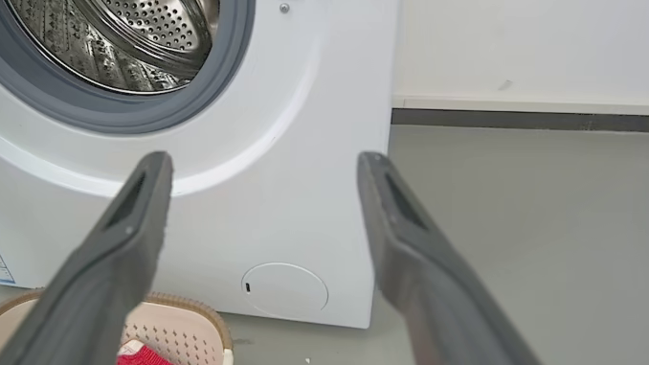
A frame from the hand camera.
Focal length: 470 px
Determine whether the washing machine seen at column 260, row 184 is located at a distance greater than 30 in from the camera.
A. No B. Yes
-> A
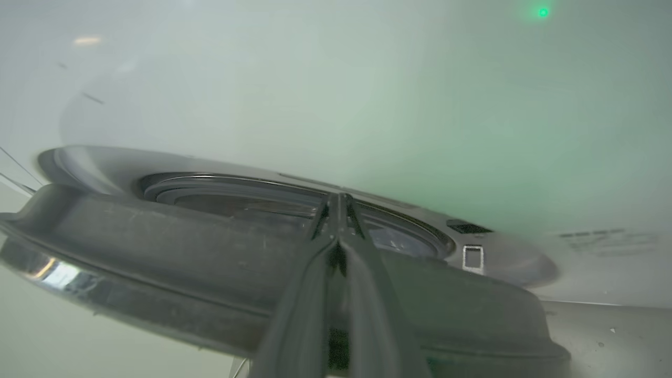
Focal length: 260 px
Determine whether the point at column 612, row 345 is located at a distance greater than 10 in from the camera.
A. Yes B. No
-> A
